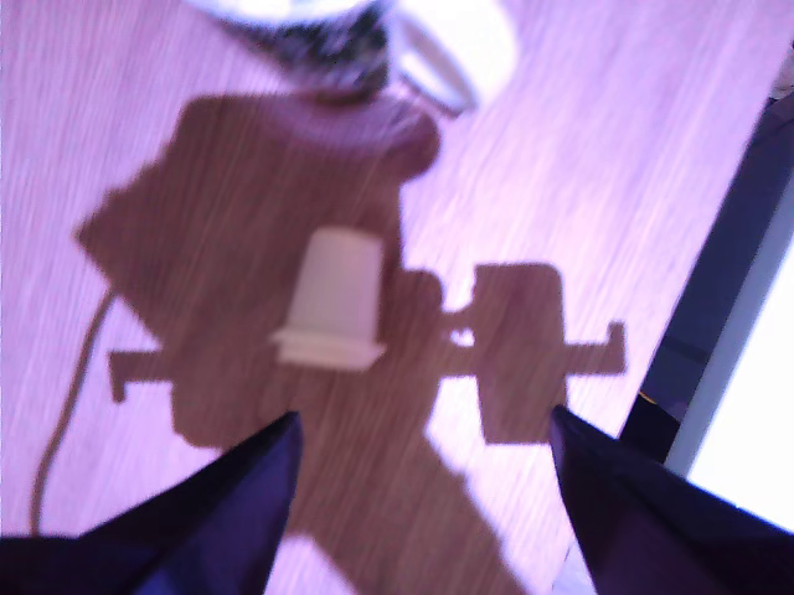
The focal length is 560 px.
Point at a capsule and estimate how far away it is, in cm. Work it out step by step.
Location: (331, 301)
Opposite edges: (325, 368), (341, 228)
Span in pixels = √((341 − 325)² + (368 − 228)²) = 141 px
Actual span ≈ 5.2 cm
Distance from the camera = focal length × actual span / span in pixels = 560 × 5.2 / 141 = 20.7 cm
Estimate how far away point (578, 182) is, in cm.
20.0
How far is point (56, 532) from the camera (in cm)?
21.6
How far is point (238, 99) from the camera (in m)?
0.204
